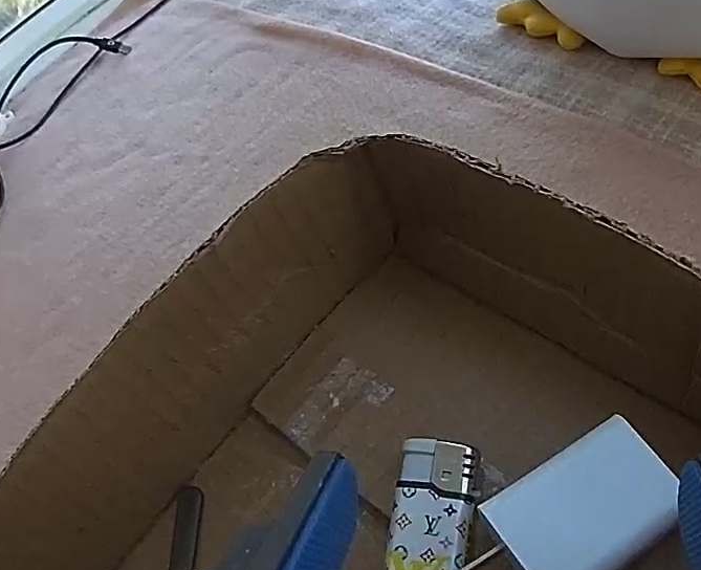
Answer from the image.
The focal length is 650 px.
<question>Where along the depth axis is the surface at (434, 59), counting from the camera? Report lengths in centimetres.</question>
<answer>Maybe 33.2 cm.</answer>
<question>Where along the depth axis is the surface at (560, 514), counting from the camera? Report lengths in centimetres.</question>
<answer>Maybe 14.9 cm.</answer>
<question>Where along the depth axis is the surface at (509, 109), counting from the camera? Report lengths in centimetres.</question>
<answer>Maybe 28.9 cm.</answer>
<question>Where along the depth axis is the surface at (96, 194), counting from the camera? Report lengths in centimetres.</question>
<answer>Maybe 34.7 cm.</answer>
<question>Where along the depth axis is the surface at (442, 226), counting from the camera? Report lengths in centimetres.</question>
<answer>Maybe 21.8 cm.</answer>
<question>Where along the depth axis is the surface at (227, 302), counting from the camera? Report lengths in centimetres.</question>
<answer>Maybe 20.7 cm.</answer>
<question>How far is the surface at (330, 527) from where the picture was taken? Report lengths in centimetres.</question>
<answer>I'd estimate 10.1 cm.</answer>
